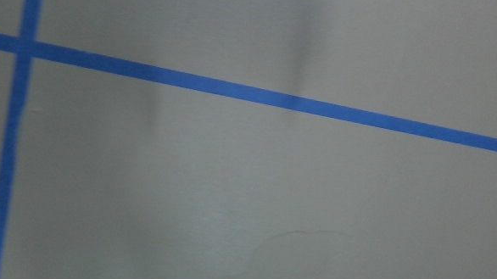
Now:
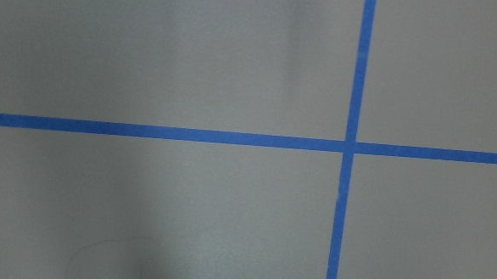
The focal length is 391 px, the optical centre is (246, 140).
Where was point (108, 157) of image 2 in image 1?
[311, 140]
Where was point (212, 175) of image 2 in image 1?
[410, 172]
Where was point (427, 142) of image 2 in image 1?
out of view
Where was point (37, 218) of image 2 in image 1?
[223, 199]
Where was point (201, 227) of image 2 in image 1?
[386, 226]
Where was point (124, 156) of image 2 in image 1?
[326, 141]
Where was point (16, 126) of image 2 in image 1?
[221, 94]
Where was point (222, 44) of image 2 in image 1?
[452, 30]
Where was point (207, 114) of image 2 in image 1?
[420, 105]
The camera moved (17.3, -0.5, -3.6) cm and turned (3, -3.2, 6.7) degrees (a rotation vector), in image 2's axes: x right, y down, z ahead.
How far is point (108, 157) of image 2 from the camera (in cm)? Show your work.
Match in image 1: (311, 140)
Lens distortion: small
Corrected for the turn = (311, 140) rotated by (-3, 3.2, -6.7) degrees = (334, 152)
Shift in x = 334 - 108 = 226 px
Pixels from centre = 334 - 246 = 88 px
Depth = (focal length * move right - pixels from centre * move ahead) / shift = (391 * 17.3 - 88 * (-3.6)) / 226 = (6764.3 - (-316.8)) / 226 = 7081.1 / 226 = 31.3 cm
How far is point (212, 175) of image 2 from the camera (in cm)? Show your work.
Match in image 1: (410, 172)
Lens distortion: small
Corrected for the turn = (410, 172) rotated by (-3, 3.2, -6.7) degrees = (441, 172)
Shift in x = 441 - 212 = 229 px
Pixels from centre = 441 - 246 = 195 px
Depth = (focal length * move right - pixels from centre * move ahead) / shift = (391 * 17.3 - 195 * (-3.6)) / 229 = (6764.3 - (-702)) / 229 = 7466.3 / 229 = 32.6 cm
